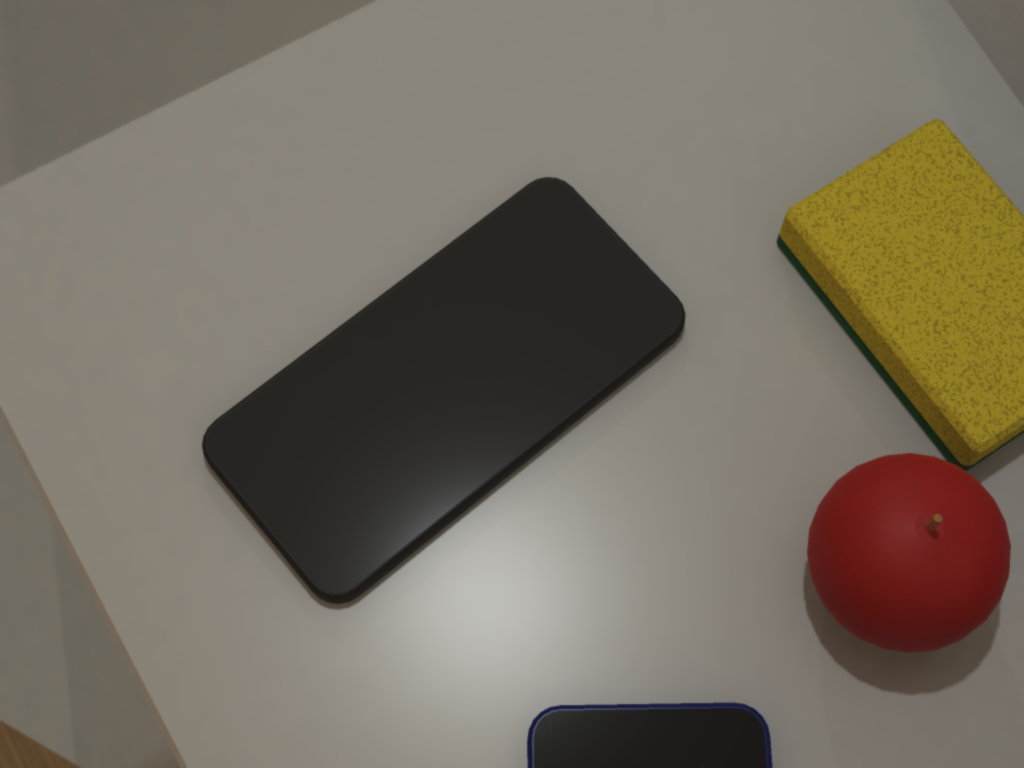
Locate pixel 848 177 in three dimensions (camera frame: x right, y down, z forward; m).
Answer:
(0.115, -0.070, 0.572)

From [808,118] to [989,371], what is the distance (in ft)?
0.396

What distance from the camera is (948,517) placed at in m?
0.497

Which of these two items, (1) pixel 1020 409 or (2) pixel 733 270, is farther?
(2) pixel 733 270

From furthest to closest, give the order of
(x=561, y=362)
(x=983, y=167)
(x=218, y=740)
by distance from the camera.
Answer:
(x=983, y=167) > (x=561, y=362) > (x=218, y=740)

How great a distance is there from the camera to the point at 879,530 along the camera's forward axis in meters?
0.498

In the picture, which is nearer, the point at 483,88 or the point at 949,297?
the point at 949,297

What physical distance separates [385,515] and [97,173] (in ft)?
0.550

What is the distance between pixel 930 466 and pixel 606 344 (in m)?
0.118

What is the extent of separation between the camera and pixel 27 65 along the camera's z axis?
169.0 cm

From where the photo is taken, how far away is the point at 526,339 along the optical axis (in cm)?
56.8

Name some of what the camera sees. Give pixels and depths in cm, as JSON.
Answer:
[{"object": "phone", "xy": [442, 388], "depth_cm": 56.2}]

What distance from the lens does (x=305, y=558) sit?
0.541m

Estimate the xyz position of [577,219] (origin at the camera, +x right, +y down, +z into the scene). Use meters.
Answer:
(0.023, -0.057, 0.584)

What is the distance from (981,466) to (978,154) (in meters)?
0.118

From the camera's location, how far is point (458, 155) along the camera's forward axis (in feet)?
1.976

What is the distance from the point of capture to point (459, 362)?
565 millimetres

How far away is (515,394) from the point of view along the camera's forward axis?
0.561m
